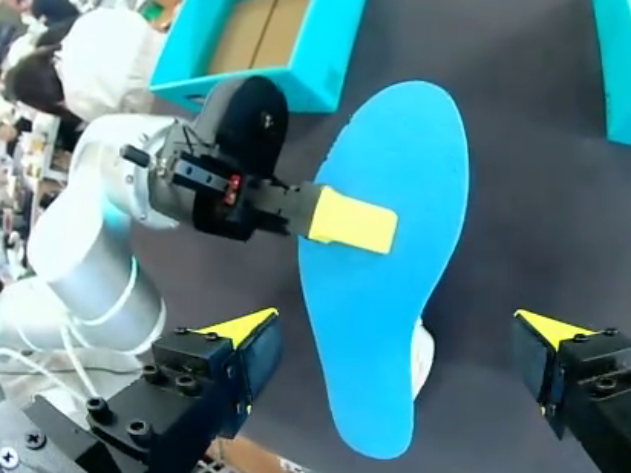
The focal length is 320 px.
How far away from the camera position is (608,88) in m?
0.262

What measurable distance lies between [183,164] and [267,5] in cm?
61.8

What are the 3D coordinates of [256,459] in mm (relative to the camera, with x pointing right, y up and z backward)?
(-445, -1335, -1590)

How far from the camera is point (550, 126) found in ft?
1.067

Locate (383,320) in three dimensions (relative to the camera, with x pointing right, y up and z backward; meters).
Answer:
(0.035, -0.046, -0.168)

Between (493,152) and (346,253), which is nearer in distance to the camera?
(346,253)

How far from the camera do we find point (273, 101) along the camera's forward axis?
0.214 metres

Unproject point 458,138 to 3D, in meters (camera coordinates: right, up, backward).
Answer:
(0.074, 0.052, -0.152)

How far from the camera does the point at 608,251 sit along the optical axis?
28.7 centimetres

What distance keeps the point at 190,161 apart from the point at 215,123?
0.126 ft

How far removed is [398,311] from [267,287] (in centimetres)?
39.7

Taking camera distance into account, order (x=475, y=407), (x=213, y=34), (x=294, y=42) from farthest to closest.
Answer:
1. (x=213, y=34)
2. (x=294, y=42)
3. (x=475, y=407)

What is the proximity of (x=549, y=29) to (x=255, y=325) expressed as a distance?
0.535 m

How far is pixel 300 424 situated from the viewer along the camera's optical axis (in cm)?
51.1

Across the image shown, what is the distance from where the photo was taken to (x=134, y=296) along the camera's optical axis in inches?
11.55

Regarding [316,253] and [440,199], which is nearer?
[440,199]

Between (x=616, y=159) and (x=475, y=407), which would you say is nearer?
(x=616, y=159)

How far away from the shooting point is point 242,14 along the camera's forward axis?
1.972 feet

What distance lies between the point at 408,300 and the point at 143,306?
0.910 feet

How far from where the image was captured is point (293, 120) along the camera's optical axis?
519mm

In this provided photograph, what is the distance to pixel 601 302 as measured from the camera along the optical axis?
0.291 meters

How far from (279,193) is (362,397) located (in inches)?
5.36

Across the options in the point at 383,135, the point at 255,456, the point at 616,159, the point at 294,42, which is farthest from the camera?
the point at 255,456
